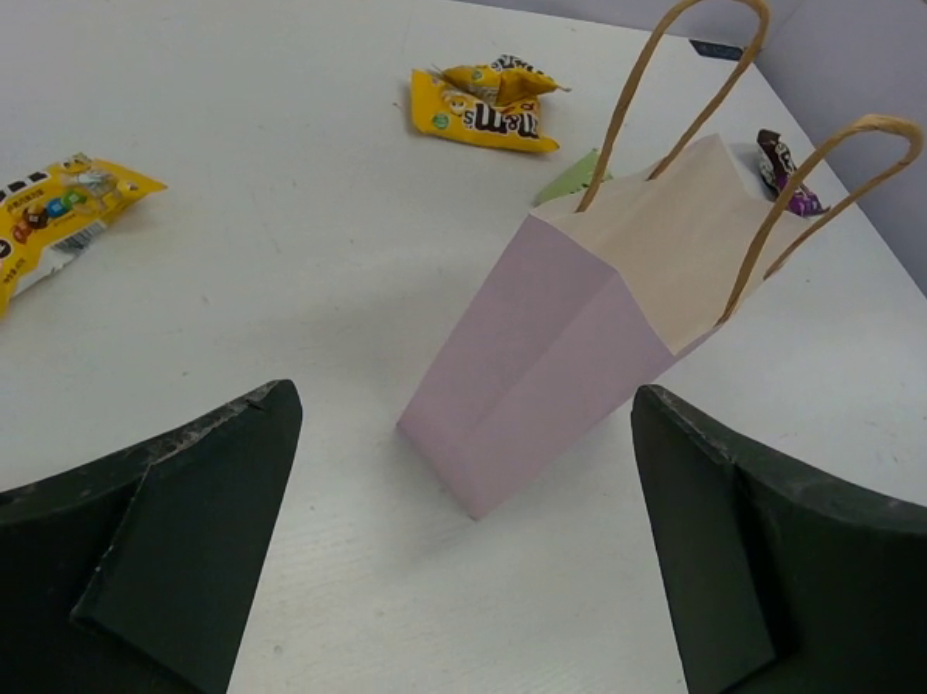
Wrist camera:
**Question:** Tell me which way, left or right, the TCP should go for the yellow snack packet located at [53, 209].
**Answer:** Left.

**Question:** Tell me which way, left or right, the TCP should go for the bag located at [605, 290].
**Answer:** Right.

**Question:** how far till the fingertips are even with the yellow snack packet located at [53, 209]
**Answer:** ~0.193 m.

**Question:** Moving forward 0.14 m along where it's aimed, does the hand stay short of the bag located at [605, 290]? Yes or no?
**Answer:** No.

